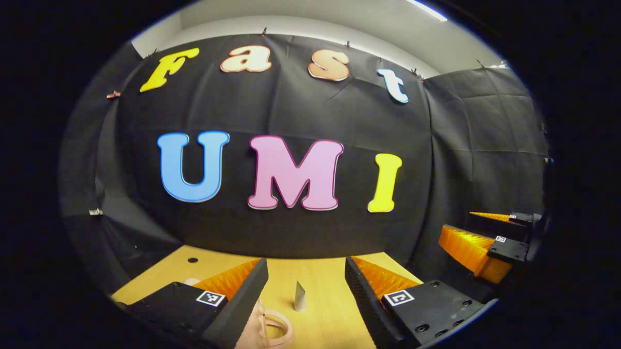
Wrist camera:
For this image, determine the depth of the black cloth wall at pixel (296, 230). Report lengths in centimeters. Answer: Close to 67.8 cm.
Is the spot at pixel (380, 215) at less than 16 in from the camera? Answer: no
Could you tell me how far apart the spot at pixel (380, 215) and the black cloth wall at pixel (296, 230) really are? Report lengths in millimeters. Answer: Close to 413 mm.
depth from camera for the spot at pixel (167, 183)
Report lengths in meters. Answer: Close to 0.549 m.
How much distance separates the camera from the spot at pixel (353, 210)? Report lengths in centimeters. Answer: About 71.0 cm from the camera.
